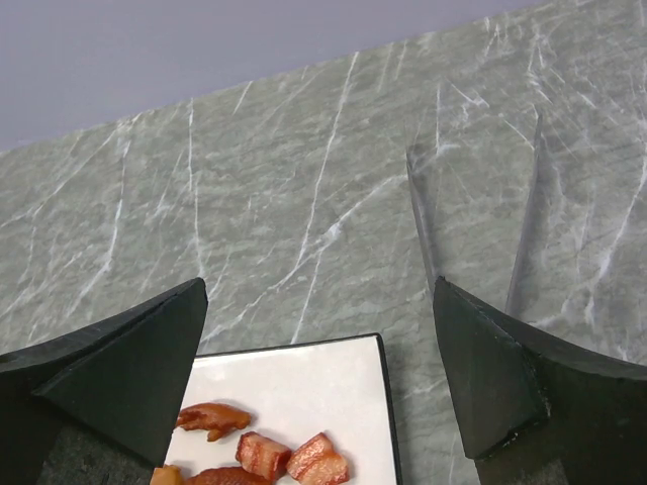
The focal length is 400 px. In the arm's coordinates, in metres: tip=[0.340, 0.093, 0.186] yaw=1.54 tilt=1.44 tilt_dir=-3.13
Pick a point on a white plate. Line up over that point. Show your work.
White plate: pixel (301, 391)
Spot straight below the gripper: (391, 382)
Gap right in the picture ≈ -0.069 m
Gap up in the picture ≈ -0.002 m
Picture right, in the arm's axes = (cos(yaw), sin(yaw)) = (cos(1.54), sin(1.54)) = (0.031, 1.000)
Picture up, in the arm's axes = (-sin(yaw), cos(yaw)) = (-1.000, 0.031)
Move = gap right · picture right + gap up · picture up = -0.069 · (0.031, 1.000) + (-0.002) · (-1.000, 0.031) = (0.000, -0.069) m
Target = tip + move = (0.340, 0.093) + (0.000, -0.069) = (0.340, 0.024) m
Length of the move = √(0.000² + (-0.069)²) = 0.069 m
Lined up to begin with (within 0.02 m)? 0.069 ≥ 0.02, so no
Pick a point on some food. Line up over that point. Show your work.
Food: pixel (264, 457)
Spot straight below the gripper: (391, 382)
Gap right in the picture ≈ -0.089 m
Gap up in the picture ≈ -0.047 m
Picture right, in the arm's axes = (cos(yaw), sin(yaw)) = (cos(1.54), sin(1.54)) = (0.031, 1.000)
Picture up, in the arm's axes = (-sin(yaw), cos(yaw)) = (-1.000, 0.031)
Move = gap right · picture right + gap up · picture up = -0.089 · (0.031, 1.000) + (-0.047) · (-1.000, 0.031) = (0.044, -0.090) m
Target = tip + move = (0.340, 0.093) + (0.044, -0.090) = (0.384, 0.003) m
Length of the move = √(0.044² + (-0.090)²) = 0.100 m
Lined up to begin with (within 0.02 m)? 0.100 ≥ 0.02, so no
